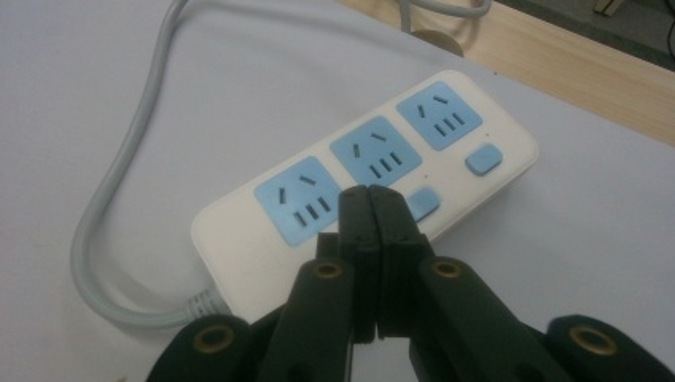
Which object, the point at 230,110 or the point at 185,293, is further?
the point at 230,110

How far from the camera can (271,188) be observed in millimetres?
159

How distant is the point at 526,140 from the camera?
17.5cm

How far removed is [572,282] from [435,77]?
0.130 meters

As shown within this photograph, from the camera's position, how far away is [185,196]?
0.188 meters

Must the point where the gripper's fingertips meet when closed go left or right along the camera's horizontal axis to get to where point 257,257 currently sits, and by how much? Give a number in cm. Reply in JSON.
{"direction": "left", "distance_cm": 4.3}

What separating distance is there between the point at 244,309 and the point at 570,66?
11.49 inches

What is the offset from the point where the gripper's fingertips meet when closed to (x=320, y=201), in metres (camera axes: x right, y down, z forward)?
(-0.016, -0.002, 0.045)

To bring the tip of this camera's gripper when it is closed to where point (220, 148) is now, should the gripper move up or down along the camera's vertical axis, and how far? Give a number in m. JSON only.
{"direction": "up", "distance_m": 0.031}

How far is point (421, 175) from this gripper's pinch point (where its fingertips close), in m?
0.062

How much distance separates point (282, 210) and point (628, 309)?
179mm

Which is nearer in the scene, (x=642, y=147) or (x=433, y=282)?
(x=433, y=282)

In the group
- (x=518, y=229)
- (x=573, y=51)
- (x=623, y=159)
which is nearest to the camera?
(x=518, y=229)

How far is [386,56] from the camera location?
23.4 cm

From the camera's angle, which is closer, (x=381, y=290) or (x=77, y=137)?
(x=381, y=290)

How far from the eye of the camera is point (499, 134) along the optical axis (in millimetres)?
176

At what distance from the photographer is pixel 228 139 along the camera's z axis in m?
0.203

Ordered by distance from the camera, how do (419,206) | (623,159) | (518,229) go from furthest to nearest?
1. (623,159)
2. (518,229)
3. (419,206)

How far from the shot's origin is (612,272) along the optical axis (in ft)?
0.588

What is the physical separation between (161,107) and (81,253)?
9.3 centimetres

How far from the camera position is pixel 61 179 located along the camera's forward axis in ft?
0.624

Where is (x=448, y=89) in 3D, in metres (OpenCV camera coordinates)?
(0.060, -0.054, 0.186)

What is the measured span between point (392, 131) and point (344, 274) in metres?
0.117

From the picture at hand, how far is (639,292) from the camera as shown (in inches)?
6.92

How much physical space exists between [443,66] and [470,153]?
0.297 feet

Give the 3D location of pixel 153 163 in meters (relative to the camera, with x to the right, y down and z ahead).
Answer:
(-0.104, -0.016, 0.195)

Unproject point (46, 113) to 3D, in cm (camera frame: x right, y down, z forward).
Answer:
(-17.5, -4.6, 20.7)
